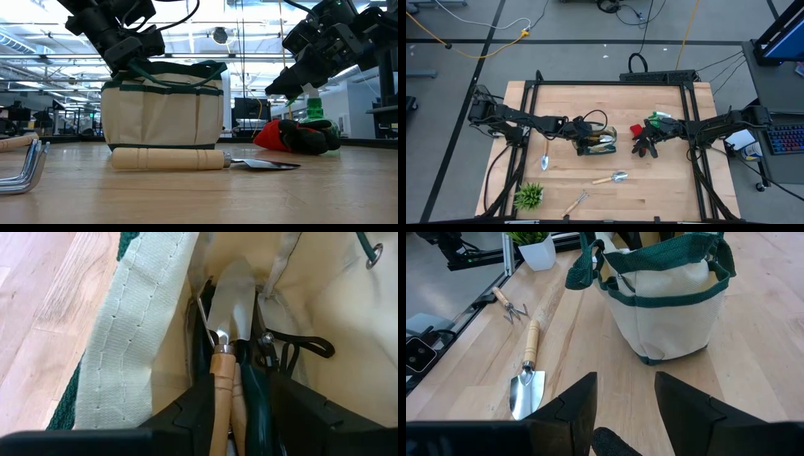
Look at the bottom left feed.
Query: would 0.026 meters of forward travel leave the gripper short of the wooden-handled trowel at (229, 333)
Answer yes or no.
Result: Yes.
